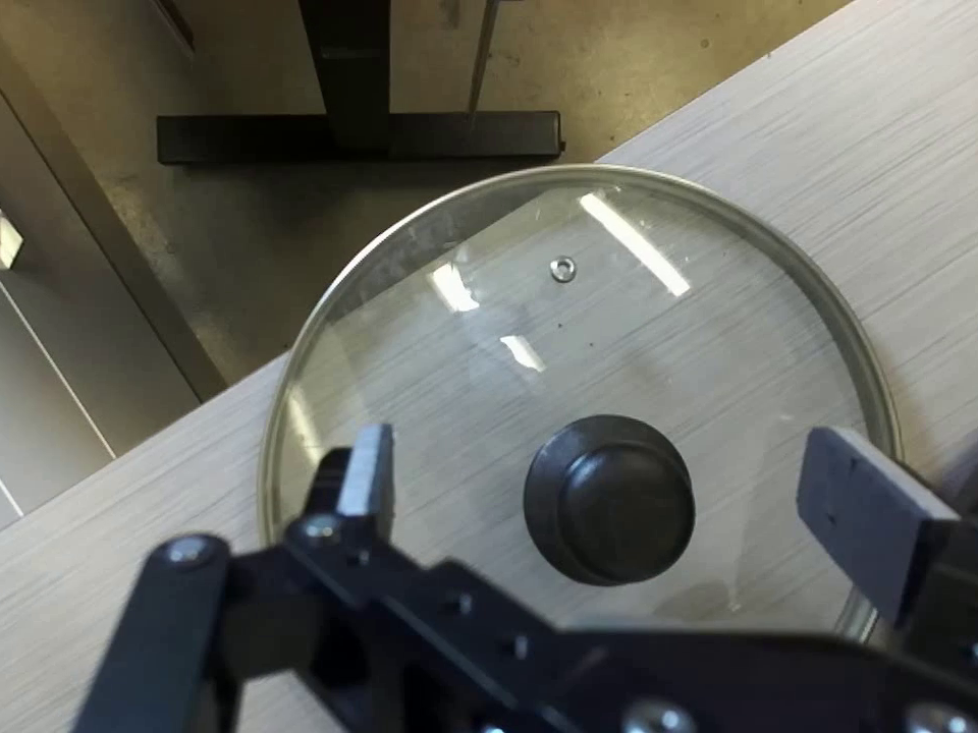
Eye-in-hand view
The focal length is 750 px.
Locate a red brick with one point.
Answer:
no red brick in view
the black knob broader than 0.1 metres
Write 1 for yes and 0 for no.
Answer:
0
